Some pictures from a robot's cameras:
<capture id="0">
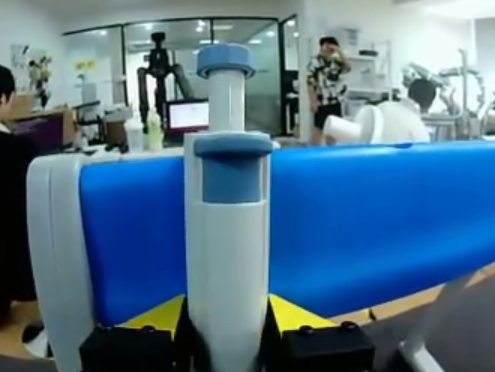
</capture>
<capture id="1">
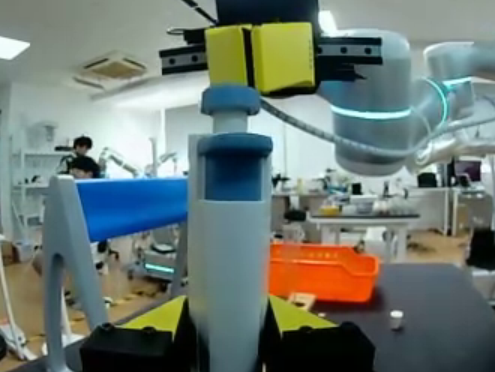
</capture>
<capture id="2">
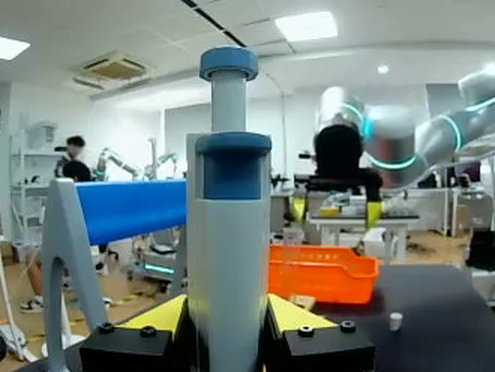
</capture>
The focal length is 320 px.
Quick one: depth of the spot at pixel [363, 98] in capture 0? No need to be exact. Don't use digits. four hundred forty-five centimetres
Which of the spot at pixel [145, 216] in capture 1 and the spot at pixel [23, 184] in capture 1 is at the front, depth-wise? the spot at pixel [145, 216] in capture 1
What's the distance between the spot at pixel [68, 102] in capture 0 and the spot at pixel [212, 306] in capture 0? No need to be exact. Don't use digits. five hundred ninety-eight centimetres
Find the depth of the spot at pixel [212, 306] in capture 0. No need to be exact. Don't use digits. nine centimetres
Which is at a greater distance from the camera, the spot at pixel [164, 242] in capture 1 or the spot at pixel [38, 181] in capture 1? the spot at pixel [38, 181] in capture 1
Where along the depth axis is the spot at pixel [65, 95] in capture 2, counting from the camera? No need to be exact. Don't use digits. four hundred fifty-four centimetres
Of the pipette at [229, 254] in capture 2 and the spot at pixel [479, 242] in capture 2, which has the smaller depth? the pipette at [229, 254] in capture 2
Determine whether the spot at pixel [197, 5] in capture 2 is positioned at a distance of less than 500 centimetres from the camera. yep
